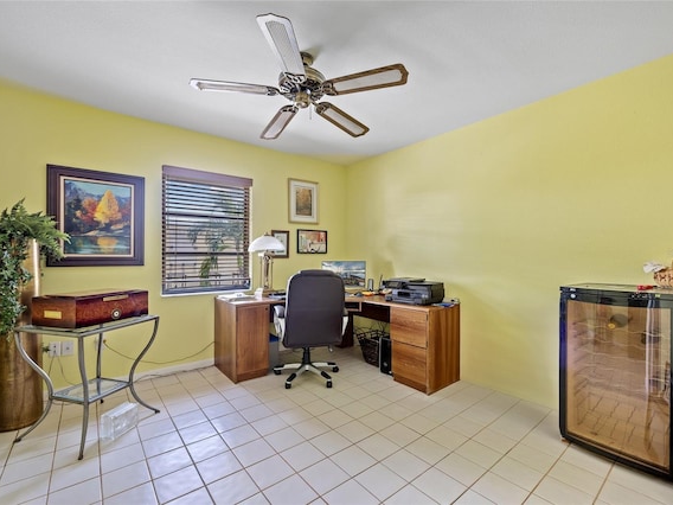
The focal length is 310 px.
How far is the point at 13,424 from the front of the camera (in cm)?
204

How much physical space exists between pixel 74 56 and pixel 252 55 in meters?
1.15

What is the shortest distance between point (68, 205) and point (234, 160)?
1568 mm

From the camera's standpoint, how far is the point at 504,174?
2781 millimetres

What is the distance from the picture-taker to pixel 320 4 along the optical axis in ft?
5.09

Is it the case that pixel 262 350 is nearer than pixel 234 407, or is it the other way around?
pixel 234 407

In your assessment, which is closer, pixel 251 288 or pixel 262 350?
pixel 262 350

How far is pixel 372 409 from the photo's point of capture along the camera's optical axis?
244 centimetres

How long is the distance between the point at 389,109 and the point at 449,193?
3.51 ft

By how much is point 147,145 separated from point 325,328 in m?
2.44

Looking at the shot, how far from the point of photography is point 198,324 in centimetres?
322

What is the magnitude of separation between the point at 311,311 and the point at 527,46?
243 cm

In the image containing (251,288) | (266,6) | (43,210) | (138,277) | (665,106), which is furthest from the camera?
(251,288)

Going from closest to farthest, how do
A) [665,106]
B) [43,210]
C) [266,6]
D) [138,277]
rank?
1. [266,6]
2. [665,106]
3. [43,210]
4. [138,277]

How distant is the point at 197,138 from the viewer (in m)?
3.21

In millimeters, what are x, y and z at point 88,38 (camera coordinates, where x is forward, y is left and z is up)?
(1781, 1460, 1256)

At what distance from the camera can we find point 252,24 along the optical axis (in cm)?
170

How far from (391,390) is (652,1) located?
2.98 m

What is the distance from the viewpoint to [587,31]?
5.83 ft

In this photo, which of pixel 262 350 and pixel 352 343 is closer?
pixel 262 350

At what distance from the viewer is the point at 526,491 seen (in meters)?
1.61

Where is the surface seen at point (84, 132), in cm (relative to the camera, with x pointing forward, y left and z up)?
(261, 217, 104)

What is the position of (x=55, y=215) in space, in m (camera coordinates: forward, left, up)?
(2.48, 2.31, 0.31)
